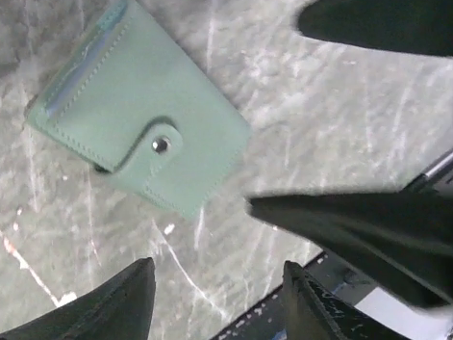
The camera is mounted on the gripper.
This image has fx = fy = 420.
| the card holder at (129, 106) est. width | 0.074 metres |
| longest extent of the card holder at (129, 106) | 0.111 metres |
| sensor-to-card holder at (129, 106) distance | 0.205 metres |
